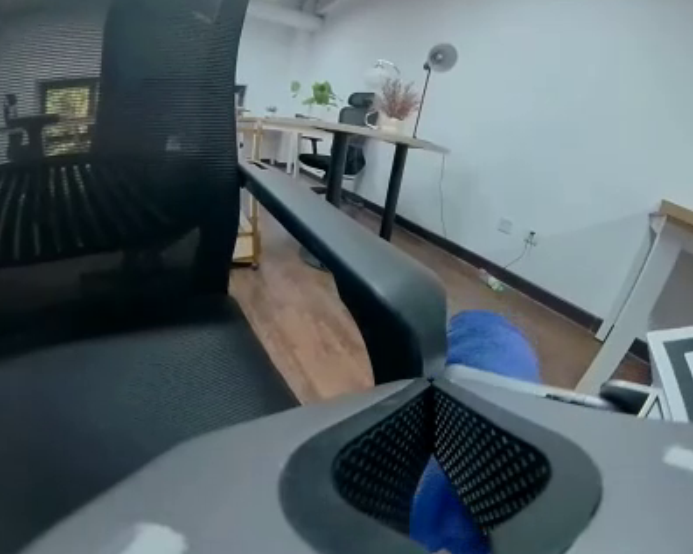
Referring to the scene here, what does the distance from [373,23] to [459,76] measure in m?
1.555

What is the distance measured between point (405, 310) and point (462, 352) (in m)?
0.070

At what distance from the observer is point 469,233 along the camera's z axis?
172.3 centimetres

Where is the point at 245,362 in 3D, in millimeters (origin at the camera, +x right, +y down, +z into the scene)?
(-127, 105, 332)

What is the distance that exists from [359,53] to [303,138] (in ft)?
3.903

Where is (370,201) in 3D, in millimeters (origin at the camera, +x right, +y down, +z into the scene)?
(229, -795, 2740)

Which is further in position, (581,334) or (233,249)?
(581,334)

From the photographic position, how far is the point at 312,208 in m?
0.209

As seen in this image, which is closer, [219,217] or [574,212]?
[219,217]

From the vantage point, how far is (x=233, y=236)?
1.203 feet

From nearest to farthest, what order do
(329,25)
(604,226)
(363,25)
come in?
1. (604,226)
2. (363,25)
3. (329,25)

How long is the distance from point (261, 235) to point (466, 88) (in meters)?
1.776

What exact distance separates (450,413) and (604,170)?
160.1 cm

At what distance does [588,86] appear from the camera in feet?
2.646

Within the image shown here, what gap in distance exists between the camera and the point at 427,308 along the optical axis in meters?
0.129

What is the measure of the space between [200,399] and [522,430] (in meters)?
0.314

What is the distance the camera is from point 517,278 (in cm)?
146.2

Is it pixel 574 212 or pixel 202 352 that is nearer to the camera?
pixel 202 352

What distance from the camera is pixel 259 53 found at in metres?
3.634

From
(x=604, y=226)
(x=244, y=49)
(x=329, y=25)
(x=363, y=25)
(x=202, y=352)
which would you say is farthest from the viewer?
(x=244, y=49)

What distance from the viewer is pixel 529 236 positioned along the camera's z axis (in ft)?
4.388

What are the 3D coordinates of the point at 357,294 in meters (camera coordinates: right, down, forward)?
(0.006, 0.009, 0.139)

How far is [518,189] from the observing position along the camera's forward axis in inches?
52.40
